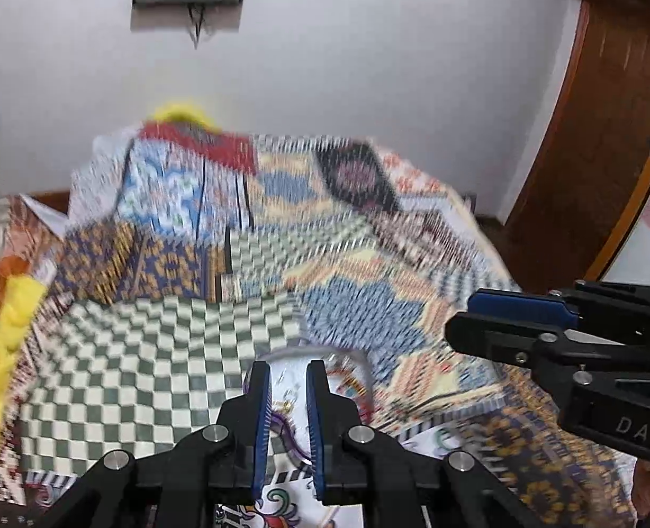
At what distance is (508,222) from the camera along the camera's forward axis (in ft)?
6.602

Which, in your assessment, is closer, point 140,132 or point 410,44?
point 140,132

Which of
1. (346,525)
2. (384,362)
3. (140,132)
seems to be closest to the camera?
(346,525)

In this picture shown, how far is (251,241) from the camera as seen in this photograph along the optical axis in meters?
0.463

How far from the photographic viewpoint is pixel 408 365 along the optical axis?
277mm

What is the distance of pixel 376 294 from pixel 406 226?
0.305 m

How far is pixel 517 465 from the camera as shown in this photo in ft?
0.622

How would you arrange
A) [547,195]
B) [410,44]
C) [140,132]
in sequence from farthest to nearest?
[547,195], [410,44], [140,132]

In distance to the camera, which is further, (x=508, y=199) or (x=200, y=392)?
(x=508, y=199)

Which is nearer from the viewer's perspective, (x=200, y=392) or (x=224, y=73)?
(x=200, y=392)

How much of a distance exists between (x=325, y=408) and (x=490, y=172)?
2159 mm

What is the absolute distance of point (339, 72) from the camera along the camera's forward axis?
3.998 feet

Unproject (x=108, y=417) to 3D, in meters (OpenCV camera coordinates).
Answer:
(-0.162, 0.114, 0.186)

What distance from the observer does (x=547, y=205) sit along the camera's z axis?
5.537 feet

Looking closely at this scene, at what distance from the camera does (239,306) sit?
13.05 inches

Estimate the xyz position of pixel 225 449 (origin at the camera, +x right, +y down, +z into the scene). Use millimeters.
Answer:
(-25, 47, 70)

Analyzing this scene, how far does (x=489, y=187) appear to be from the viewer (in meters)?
1.940

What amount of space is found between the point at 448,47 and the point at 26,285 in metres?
1.759

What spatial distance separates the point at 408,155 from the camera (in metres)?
1.610

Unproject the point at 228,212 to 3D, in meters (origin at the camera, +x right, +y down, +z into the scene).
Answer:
(-0.147, -0.081, 0.483)

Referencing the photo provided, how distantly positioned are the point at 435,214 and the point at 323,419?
0.639 m

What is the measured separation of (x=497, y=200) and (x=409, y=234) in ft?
6.073

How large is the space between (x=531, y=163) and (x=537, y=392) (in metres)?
2.066
